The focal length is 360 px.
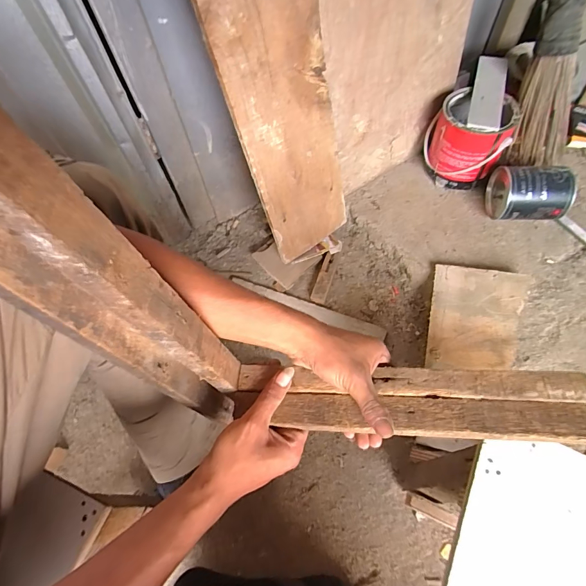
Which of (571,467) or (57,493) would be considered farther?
(57,493)

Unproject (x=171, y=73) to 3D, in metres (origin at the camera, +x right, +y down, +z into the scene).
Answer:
(-0.199, -0.360, 0.587)

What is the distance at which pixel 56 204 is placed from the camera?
0.527 ft

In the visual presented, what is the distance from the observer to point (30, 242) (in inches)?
6.48

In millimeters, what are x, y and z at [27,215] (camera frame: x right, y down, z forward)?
(-110, -32, 148)

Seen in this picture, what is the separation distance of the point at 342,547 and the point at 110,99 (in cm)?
79.1

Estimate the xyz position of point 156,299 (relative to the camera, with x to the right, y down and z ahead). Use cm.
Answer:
(-9.0, 0.4, 23.6)

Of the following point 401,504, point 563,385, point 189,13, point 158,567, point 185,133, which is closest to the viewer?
point 158,567

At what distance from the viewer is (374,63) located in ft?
2.169

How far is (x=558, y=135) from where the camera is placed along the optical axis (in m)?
0.756

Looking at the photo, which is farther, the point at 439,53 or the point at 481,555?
the point at 439,53

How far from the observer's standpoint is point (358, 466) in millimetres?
621

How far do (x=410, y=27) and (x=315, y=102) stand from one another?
0.257 meters

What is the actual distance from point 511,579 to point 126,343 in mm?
403

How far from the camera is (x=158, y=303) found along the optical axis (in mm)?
238

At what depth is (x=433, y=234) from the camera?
783mm

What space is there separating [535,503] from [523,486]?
0.016 m

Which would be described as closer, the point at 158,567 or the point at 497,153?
the point at 158,567

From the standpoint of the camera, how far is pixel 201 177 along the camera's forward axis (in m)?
0.762

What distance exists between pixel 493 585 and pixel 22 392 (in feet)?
1.512

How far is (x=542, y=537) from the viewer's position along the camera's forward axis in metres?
0.336

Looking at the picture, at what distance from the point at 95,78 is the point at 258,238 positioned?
1.422ft

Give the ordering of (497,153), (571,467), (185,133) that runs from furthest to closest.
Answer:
1. (497,153)
2. (185,133)
3. (571,467)
